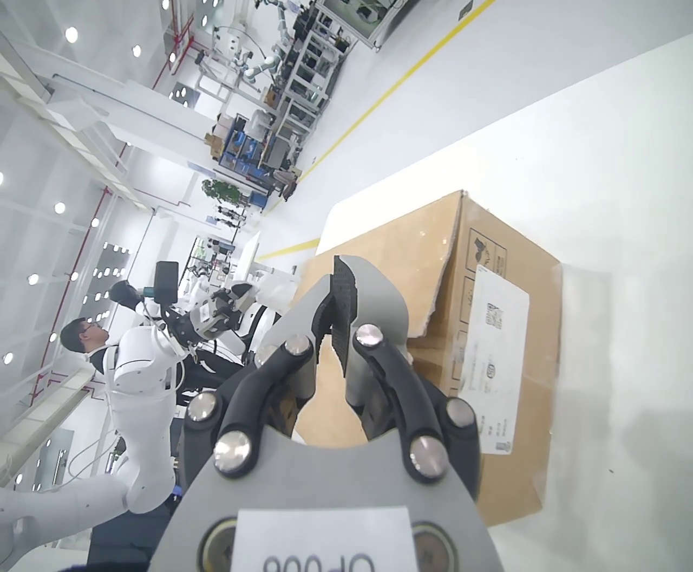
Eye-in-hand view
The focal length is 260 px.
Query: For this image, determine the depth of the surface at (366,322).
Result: approximately 91 millimetres
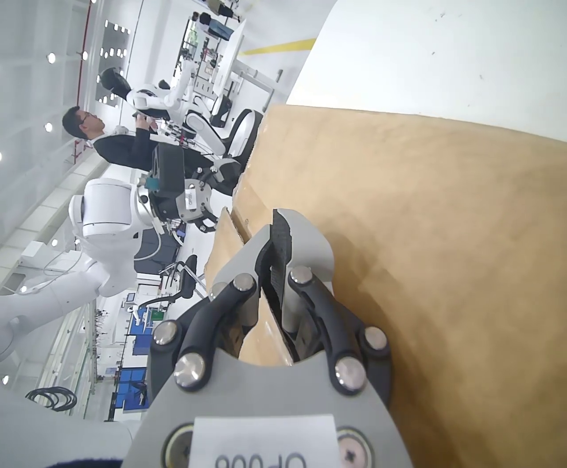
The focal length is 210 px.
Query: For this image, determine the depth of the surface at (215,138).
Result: approximately 2071 millimetres
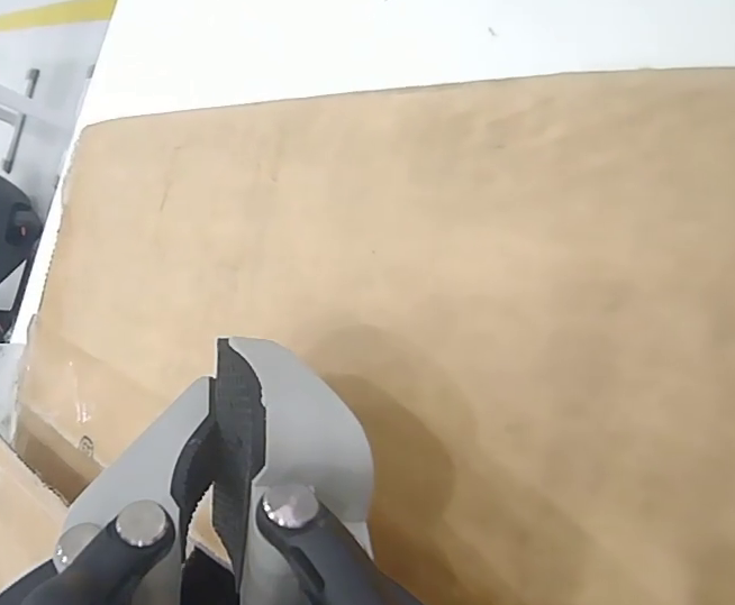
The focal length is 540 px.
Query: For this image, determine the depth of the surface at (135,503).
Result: approximately 76 millimetres
